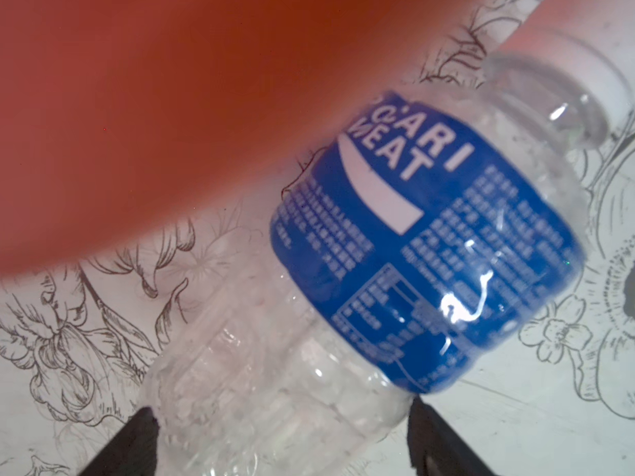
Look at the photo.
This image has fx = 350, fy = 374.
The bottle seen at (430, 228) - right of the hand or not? Yes.
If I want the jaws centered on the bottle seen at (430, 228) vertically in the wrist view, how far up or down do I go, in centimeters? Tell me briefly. 5.7 cm up in the tool frame.
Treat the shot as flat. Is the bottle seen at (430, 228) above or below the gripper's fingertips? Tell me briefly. In the shot, the bottle seen at (430, 228) is above the gripper's fingertips.
